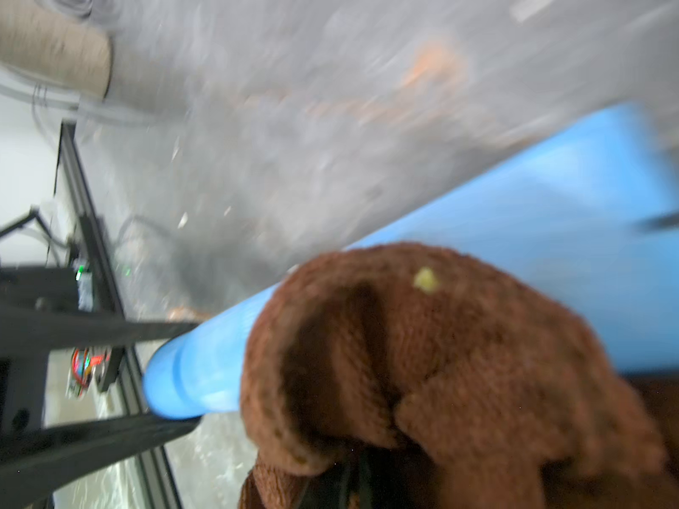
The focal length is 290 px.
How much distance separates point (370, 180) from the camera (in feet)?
0.322

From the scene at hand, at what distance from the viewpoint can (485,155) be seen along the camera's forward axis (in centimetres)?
7.4

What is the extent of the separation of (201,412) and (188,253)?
11.7 cm

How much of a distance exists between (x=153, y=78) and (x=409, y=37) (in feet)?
0.748

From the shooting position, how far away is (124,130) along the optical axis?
0.910ft

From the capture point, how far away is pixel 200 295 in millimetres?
179

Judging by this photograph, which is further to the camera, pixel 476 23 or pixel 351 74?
pixel 351 74

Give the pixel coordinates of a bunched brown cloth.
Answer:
(415, 353)

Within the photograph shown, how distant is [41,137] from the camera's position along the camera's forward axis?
471 millimetres

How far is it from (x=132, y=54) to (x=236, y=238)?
0.773ft

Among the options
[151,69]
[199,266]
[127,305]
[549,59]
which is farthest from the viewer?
[127,305]

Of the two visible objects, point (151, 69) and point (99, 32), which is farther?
point (99, 32)

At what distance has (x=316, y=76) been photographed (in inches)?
4.52

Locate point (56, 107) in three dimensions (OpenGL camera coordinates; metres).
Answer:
(-0.433, 0.210, -0.456)

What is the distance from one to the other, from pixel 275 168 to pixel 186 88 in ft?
0.373

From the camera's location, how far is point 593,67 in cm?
6.0

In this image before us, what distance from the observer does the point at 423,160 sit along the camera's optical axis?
86 mm

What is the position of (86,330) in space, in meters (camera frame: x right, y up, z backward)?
(-0.085, -0.024, -0.100)
